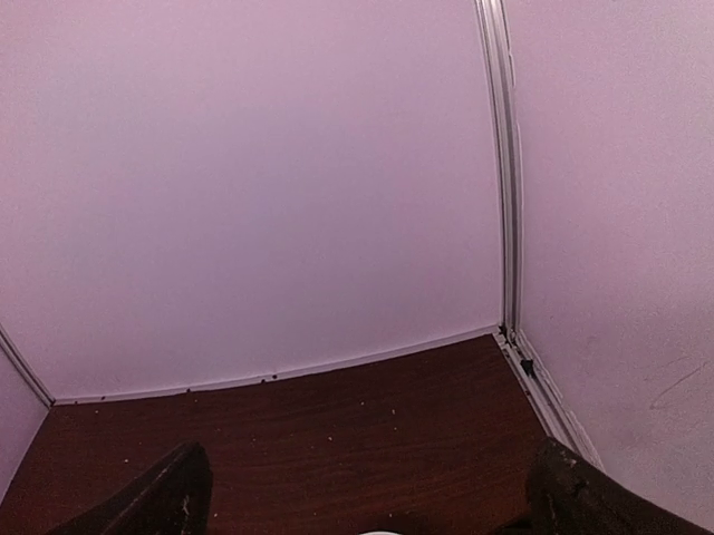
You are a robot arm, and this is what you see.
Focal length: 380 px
**How much further from the lens than the point at [661, 137] is the point at [380, 86]?
1: 14.9 cm
2: 27.2 cm**
2

**Verify: the point at [594, 299] has smaller depth from the camera than the point at [450, 152].
1: No
2: Yes**
2

**What's the depth to the point at [98, 103]?
1: 48.5 cm
2: 105.2 cm**
1

**So how far is the point at [661, 137] from the point at [594, 299]?
1: 44.4 cm
2: 23.6 cm**
2

